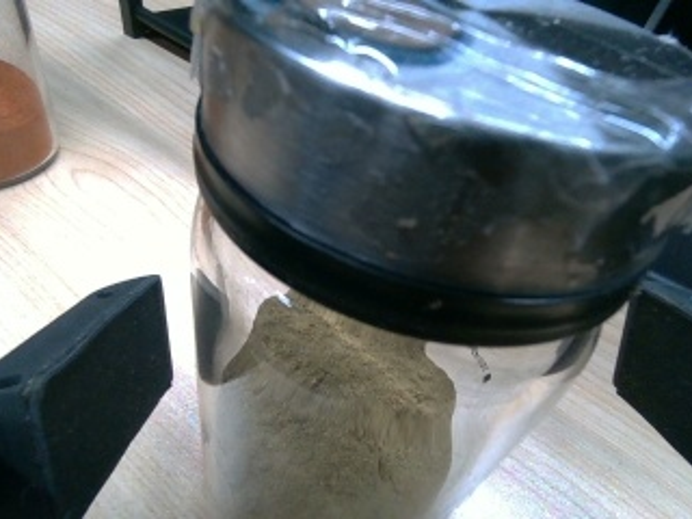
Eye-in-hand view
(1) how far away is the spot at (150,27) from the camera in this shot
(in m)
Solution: 0.329m or so.
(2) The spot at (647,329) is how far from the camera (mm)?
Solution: 79mm or so.
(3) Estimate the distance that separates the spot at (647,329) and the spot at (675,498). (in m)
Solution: Approximately 0.110m.
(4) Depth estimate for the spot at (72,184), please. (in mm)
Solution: That's 214mm.
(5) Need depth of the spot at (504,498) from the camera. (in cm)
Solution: The camera is 14.0cm from the spot at (504,498).
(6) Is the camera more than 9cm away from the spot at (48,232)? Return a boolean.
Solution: true
